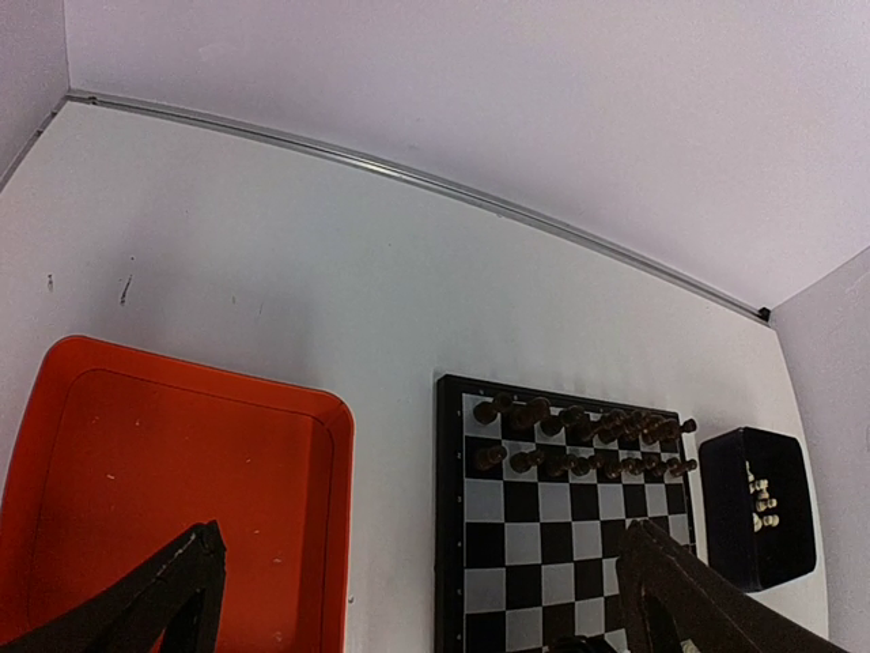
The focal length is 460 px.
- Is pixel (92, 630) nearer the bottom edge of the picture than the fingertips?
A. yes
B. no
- A.
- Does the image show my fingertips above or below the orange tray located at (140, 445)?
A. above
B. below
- B.
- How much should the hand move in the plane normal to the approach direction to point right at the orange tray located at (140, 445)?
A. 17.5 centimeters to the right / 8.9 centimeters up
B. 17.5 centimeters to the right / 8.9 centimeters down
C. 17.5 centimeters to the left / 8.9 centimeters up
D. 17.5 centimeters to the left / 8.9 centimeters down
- D.
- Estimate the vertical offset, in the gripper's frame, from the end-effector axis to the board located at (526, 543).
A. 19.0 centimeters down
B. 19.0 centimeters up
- A.
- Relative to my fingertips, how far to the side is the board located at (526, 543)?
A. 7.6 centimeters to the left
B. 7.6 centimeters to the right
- B.
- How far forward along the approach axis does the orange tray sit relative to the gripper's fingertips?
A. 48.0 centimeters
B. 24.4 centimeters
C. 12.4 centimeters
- C.
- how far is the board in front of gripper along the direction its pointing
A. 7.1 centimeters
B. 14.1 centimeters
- B.
